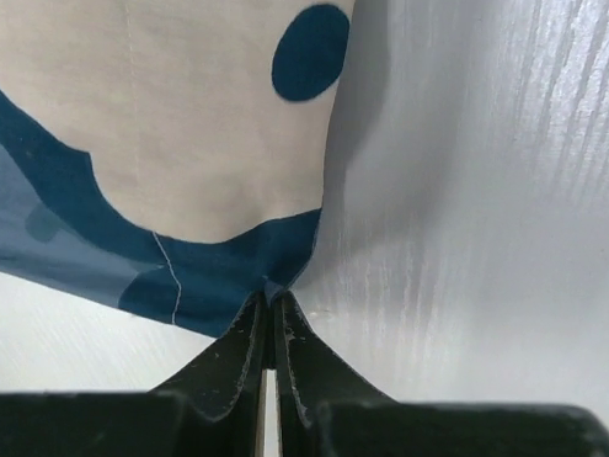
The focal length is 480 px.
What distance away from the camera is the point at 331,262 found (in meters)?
0.133

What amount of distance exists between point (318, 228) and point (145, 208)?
0.050m

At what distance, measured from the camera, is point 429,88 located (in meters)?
0.095

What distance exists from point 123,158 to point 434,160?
79 millimetres

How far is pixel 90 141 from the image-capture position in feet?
0.414

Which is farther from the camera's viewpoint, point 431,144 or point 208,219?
point 208,219

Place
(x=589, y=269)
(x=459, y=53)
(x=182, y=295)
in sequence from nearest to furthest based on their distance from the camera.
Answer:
1. (x=459, y=53)
2. (x=589, y=269)
3. (x=182, y=295)

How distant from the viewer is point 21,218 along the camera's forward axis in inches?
6.19

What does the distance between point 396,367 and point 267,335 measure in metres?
0.063

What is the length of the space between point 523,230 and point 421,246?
23mm

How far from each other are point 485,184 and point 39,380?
9.89 inches

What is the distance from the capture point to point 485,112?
0.311 ft

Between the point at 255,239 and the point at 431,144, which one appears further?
the point at 255,239

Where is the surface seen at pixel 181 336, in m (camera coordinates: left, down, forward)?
(0.047, 0.041, 0.181)

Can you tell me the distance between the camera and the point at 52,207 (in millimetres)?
149

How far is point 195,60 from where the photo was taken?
0.341ft

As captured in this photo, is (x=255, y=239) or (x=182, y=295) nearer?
(x=255, y=239)

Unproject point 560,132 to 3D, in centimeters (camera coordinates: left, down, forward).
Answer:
(-4.9, -1.8, 9.4)

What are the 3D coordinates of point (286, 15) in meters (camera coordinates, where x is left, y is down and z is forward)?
(0.004, -0.041, 0.092)

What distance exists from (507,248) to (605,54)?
0.046 meters

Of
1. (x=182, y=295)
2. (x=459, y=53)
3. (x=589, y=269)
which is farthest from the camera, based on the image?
(x=182, y=295)

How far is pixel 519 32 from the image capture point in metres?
0.084

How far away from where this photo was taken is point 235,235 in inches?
5.24
